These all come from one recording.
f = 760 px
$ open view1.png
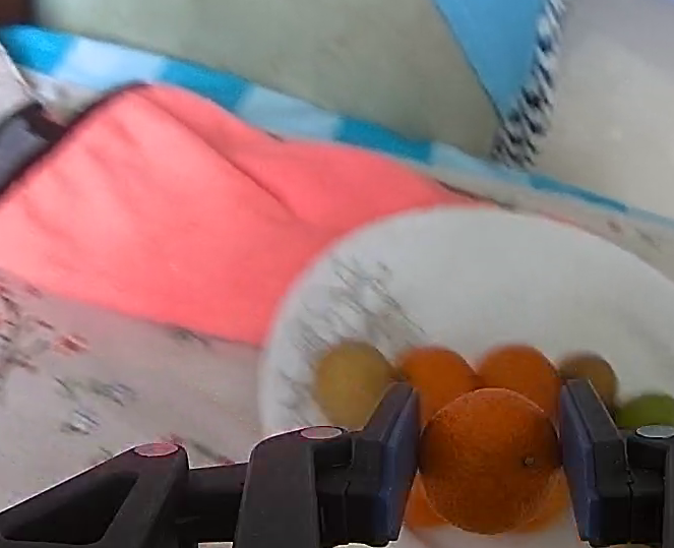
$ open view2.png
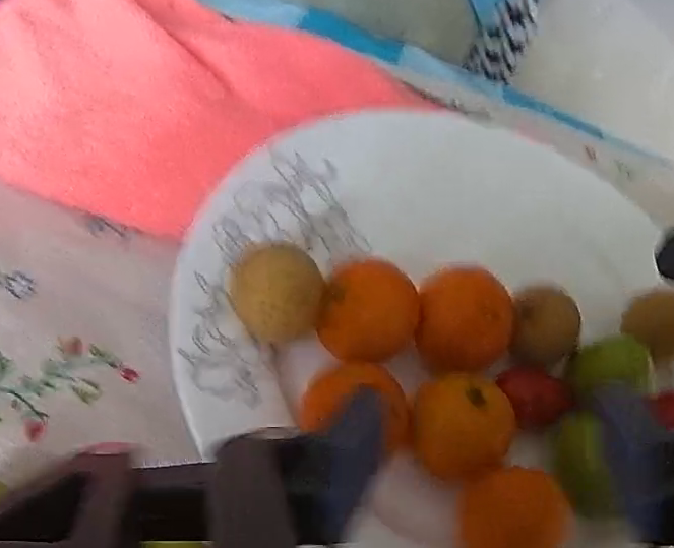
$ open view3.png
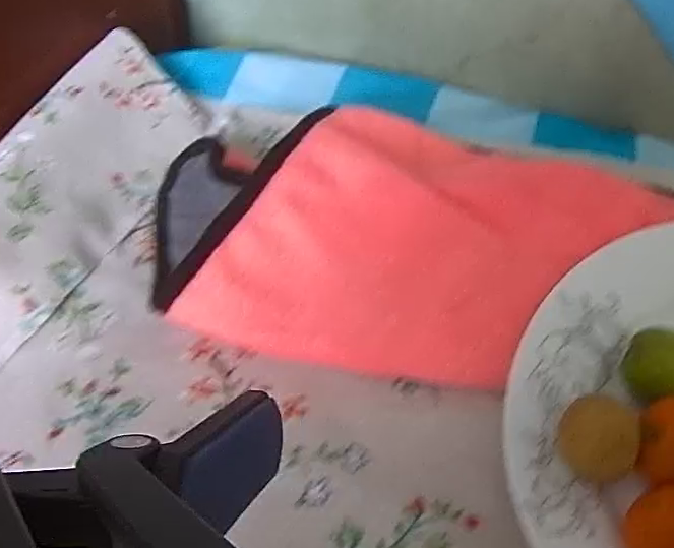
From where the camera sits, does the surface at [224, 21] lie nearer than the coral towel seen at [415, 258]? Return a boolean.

False

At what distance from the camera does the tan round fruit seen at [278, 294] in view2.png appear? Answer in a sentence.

Its depth is about 212 mm.

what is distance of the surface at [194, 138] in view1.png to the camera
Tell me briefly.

Somewhere near 327 mm.

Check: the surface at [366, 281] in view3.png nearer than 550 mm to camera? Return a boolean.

True

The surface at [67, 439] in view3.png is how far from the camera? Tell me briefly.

Looks like 274 mm.

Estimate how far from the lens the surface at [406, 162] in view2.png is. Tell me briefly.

283 mm, roughly.

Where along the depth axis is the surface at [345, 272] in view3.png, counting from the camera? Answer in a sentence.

I'd say 288 mm.

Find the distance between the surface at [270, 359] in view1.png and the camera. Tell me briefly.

Approximately 262 mm.

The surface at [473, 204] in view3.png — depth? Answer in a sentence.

I'd say 308 mm.

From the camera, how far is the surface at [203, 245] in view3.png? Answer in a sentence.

It's 285 mm away.

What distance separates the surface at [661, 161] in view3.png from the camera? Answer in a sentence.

It's 364 mm away.

